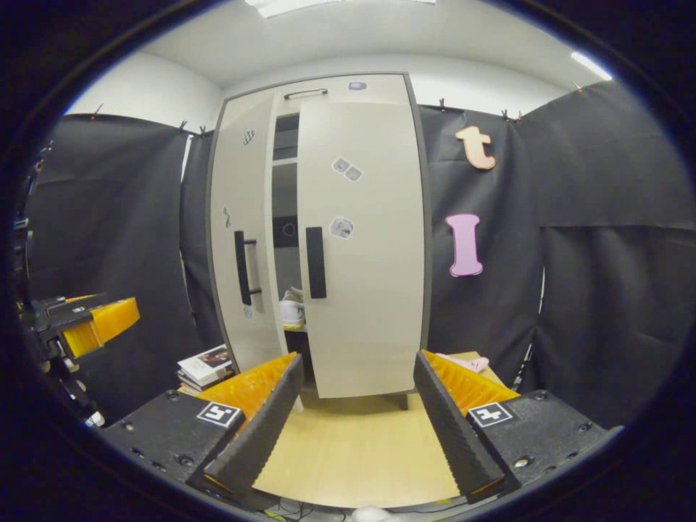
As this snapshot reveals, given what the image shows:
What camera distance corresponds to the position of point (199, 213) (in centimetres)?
99.6

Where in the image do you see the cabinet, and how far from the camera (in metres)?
[359,217], 0.433 metres

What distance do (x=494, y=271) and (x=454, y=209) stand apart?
1.243ft

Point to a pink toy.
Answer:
(465, 360)

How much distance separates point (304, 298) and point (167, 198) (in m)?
1.052

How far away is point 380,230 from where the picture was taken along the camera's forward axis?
0.440 m

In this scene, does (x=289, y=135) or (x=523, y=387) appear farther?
(x=523, y=387)

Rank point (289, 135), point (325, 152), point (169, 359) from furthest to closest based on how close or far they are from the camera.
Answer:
point (169, 359) > point (289, 135) > point (325, 152)

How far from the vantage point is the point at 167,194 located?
0.879 m

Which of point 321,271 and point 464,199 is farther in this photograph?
point 464,199

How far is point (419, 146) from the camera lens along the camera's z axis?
0.420 metres

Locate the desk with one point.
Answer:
(353, 449)

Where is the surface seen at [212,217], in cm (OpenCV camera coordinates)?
(-32.0, -11.9, 47.4)

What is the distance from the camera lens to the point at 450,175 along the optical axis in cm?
92.3

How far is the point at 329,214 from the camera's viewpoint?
1.402 ft

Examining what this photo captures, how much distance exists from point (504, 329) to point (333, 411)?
92.8 cm

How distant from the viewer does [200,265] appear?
102.5 cm

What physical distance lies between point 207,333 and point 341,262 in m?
1.092

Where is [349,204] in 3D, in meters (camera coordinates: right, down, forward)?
(0.003, -0.121, 0.428)

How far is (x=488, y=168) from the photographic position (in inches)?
34.26
